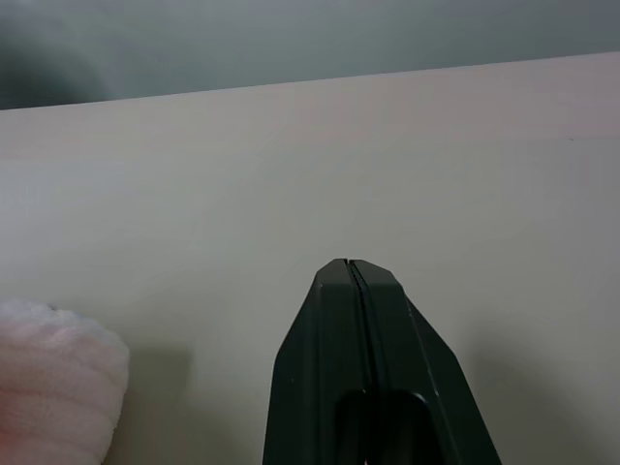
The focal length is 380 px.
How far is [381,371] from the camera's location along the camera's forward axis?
2.37 inches

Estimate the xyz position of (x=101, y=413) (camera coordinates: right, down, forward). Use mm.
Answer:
(-66, 59, 123)

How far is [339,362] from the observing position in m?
0.060

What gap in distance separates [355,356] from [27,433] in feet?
0.355

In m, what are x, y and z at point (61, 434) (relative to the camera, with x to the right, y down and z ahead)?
(-0.073, 0.061, 0.114)

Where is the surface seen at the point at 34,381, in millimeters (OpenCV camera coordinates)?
(-83, 45, 115)

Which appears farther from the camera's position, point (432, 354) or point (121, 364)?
point (121, 364)

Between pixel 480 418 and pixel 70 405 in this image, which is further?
pixel 70 405

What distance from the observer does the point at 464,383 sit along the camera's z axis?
0.199ft

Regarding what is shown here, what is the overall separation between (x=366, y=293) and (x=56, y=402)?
105 mm

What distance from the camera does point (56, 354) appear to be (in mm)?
121

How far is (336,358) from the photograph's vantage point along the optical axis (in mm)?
61

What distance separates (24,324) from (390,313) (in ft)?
0.409

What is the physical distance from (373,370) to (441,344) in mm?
13

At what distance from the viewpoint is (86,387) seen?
0.121 metres

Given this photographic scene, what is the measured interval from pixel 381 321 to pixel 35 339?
0.383ft

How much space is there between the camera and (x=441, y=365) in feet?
0.203

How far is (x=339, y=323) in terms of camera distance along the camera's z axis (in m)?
0.067

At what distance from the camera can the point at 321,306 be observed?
0.228 ft

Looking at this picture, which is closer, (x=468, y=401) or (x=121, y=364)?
(x=468, y=401)
